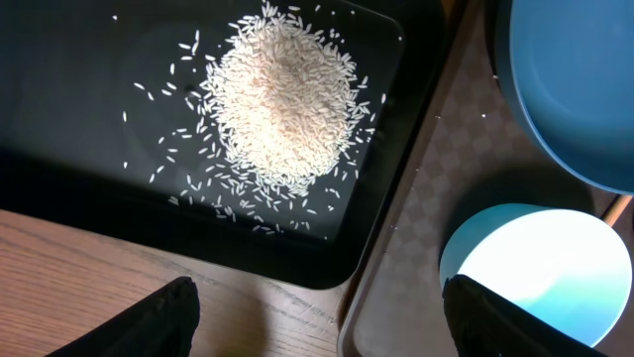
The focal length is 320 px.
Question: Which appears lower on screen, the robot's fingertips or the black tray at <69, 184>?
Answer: In the picture, the robot's fingertips appear lower than the black tray at <69, 184>.

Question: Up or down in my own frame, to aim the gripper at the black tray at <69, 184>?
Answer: Go down.

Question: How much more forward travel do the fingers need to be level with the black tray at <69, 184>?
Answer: The black tray at <69, 184> is 12.1 centimetres ahead.

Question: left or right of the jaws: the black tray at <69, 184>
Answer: That's left.

